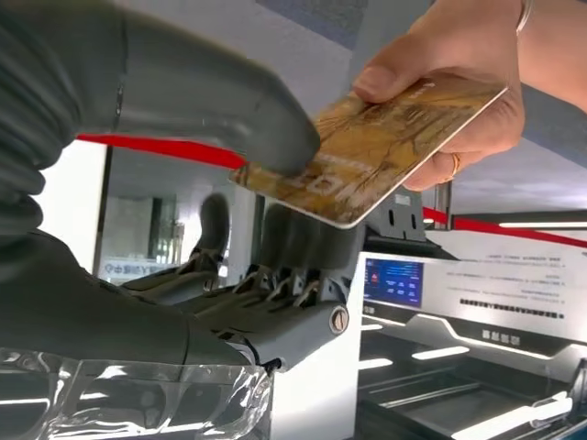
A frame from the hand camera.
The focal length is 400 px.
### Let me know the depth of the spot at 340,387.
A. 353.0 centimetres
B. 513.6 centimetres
A

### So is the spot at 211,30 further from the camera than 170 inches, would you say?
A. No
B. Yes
A

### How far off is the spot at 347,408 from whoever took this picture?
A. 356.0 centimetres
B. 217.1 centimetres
A

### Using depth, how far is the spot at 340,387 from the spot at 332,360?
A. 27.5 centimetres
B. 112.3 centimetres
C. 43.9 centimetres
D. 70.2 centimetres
A

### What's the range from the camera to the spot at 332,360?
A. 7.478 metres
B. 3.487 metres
B

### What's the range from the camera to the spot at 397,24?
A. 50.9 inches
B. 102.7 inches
A

